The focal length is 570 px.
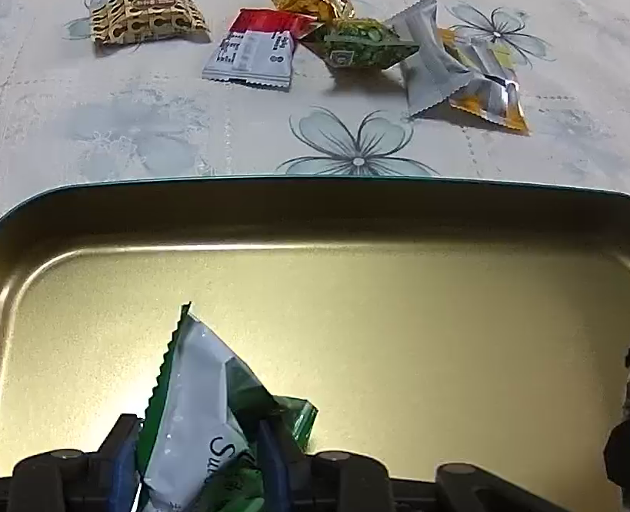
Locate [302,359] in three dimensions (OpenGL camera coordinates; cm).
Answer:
(-0.4, -3.9, -21.3)

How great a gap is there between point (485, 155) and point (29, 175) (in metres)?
0.23

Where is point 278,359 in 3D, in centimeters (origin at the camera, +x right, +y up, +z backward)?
(-1.3, -3.8, -21.2)

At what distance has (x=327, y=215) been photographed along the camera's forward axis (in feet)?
0.78

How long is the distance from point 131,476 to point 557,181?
26.7cm

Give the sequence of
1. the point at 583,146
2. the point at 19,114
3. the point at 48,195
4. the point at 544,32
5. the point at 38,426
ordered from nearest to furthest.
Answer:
the point at 38,426, the point at 48,195, the point at 19,114, the point at 583,146, the point at 544,32

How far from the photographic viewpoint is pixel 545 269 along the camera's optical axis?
251mm

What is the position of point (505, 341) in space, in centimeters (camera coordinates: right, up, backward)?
(8.0, -3.4, -22.8)

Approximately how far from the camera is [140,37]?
314 millimetres

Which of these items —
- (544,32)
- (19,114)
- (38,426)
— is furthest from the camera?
(544,32)

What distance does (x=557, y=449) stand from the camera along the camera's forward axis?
8.07 inches

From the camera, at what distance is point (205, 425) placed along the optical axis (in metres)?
0.13

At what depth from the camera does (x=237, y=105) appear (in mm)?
292

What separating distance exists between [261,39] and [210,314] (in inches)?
6.82

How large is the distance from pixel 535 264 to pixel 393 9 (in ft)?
0.70

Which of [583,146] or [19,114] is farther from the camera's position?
[583,146]

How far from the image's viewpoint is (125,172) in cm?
25.9

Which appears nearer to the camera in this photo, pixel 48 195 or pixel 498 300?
pixel 48 195

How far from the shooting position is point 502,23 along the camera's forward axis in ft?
1.27

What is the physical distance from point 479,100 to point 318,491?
0.26 m

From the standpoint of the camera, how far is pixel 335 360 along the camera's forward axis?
214mm

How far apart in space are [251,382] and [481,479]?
6.6cm

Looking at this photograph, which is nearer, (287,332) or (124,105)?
(287,332)
